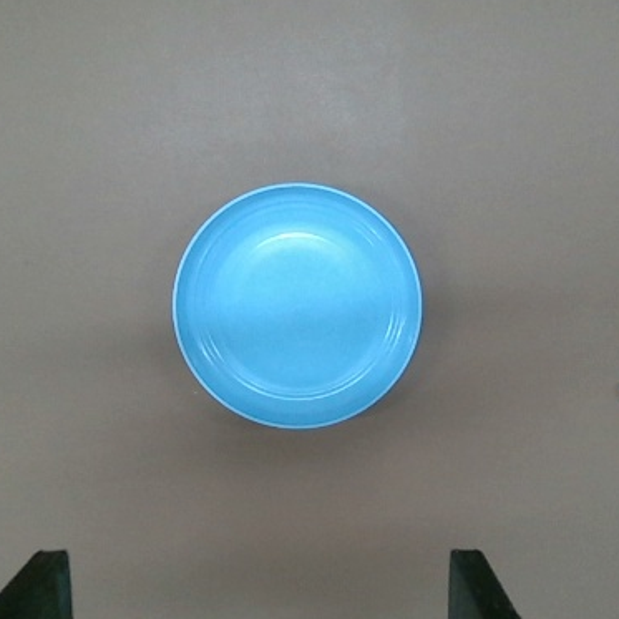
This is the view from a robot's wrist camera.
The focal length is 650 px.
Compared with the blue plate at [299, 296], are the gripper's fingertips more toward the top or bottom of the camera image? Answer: bottom
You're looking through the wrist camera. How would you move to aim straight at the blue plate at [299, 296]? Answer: 0.7 cm right, 5.1 cm up
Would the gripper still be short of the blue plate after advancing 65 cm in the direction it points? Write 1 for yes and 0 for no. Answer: 0
